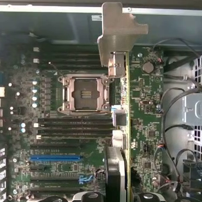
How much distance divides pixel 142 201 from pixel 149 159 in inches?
12.12

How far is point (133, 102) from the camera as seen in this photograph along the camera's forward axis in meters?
0.398

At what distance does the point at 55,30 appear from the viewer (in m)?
0.343

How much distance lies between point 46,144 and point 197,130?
27.9 centimetres

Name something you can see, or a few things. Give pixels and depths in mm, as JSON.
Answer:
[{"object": "gpu", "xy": [117, 167], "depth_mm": 134}, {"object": "motherboard", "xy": [64, 107], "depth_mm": 391}]

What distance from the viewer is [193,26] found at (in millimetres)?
307

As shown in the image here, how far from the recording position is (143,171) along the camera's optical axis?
0.390m

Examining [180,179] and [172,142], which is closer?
[180,179]

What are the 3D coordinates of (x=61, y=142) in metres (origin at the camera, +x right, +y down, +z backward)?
(-0.071, 0.077, -0.392)

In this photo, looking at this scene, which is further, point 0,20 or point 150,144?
point 150,144

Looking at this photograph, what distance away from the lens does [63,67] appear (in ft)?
1.312

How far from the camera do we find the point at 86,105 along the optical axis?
394mm

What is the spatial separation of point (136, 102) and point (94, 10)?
0.192m

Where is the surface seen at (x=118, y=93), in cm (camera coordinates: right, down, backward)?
(3.3, -1.3, -39.9)

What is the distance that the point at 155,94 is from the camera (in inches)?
15.72

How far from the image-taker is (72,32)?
354mm

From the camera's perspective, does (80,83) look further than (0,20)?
Yes

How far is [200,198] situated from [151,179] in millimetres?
94
